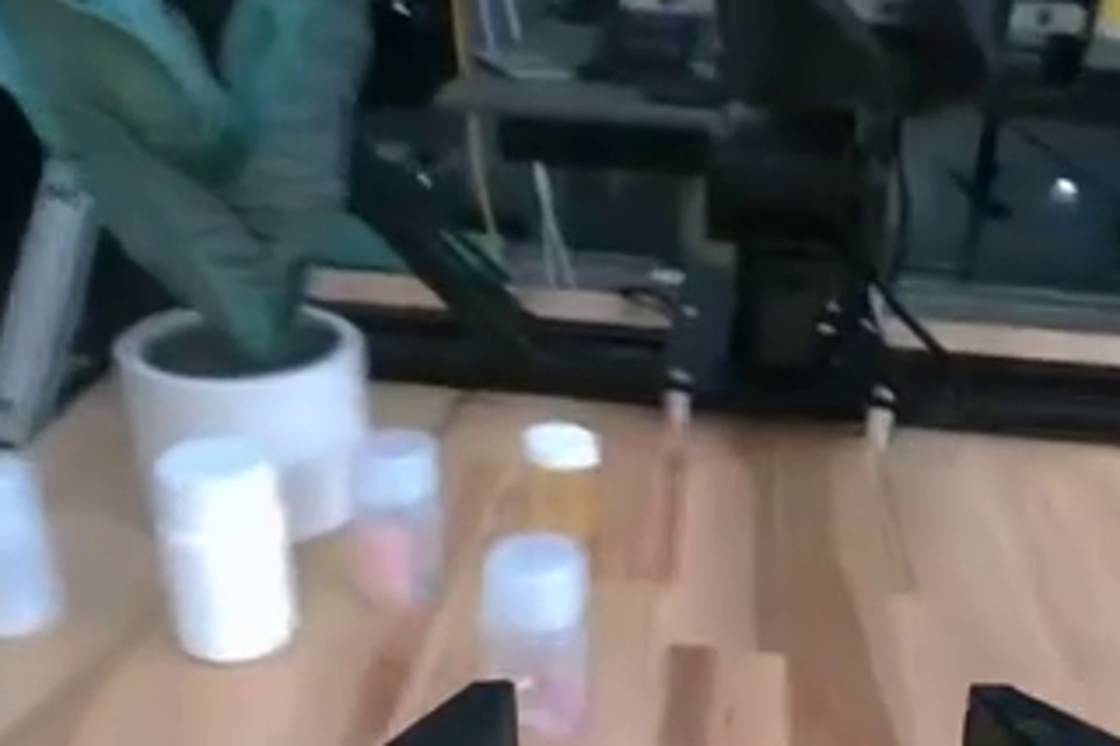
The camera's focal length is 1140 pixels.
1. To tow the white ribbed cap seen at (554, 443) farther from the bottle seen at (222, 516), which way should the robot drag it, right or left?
right
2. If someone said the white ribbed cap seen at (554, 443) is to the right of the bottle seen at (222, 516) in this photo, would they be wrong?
no
